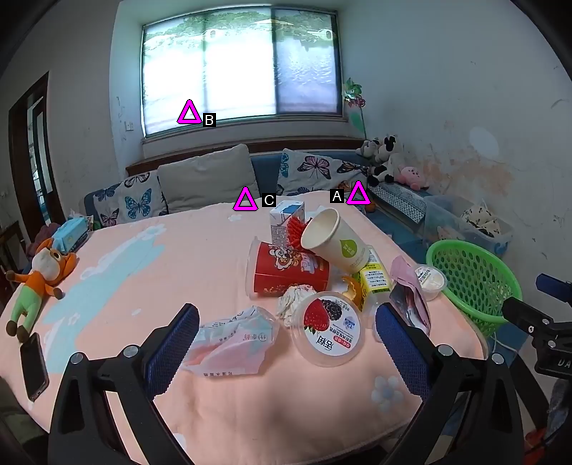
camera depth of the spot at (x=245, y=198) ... 1.284 meters
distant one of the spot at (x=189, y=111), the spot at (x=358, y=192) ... the spot at (x=189, y=111)
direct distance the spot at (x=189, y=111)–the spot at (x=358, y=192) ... 1.739 meters
